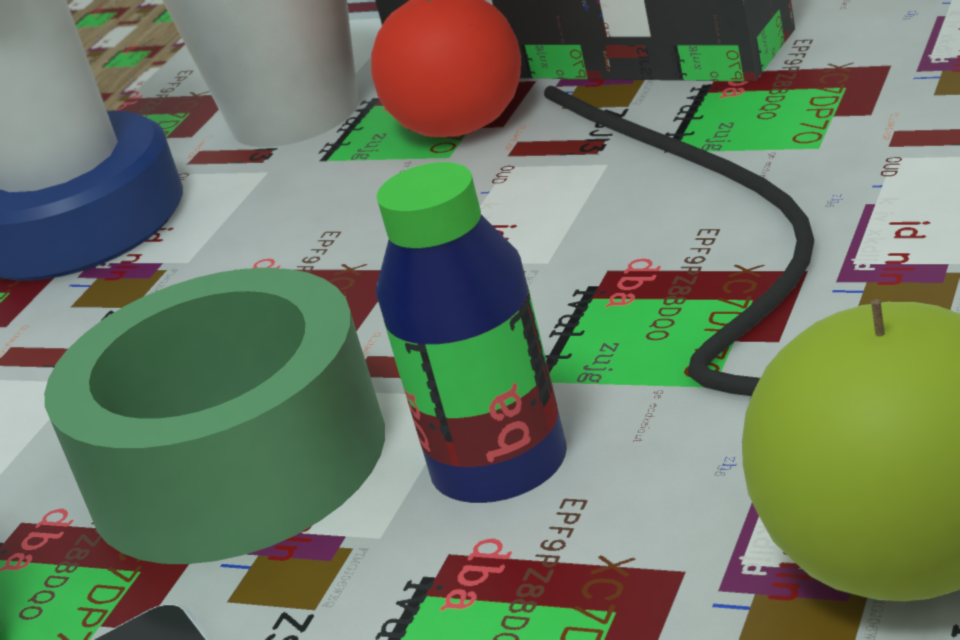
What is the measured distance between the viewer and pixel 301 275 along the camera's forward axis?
2.142 feet

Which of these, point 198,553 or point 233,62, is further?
point 233,62

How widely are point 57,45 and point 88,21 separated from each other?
281.0 centimetres

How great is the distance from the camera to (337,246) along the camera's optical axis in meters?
0.77

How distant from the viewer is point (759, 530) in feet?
1.82

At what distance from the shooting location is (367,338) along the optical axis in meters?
0.70

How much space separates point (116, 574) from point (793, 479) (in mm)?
242

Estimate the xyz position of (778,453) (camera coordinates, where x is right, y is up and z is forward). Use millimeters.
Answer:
(79, -35, 488)

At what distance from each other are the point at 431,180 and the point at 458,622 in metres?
0.13

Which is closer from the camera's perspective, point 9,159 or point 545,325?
point 545,325

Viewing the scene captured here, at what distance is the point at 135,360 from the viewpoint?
0.65 m

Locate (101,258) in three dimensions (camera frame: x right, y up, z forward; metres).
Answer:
(-0.165, 0.027, 0.800)

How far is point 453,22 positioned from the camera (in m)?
0.80

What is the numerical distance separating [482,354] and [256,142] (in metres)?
0.34

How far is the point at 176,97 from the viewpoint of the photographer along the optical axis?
3.113ft

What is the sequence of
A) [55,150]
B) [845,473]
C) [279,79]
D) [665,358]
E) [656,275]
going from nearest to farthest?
[845,473] → [665,358] → [656,275] → [55,150] → [279,79]

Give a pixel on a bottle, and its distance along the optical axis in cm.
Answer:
(465, 339), 56.3 cm

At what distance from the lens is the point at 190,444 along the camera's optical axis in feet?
1.90
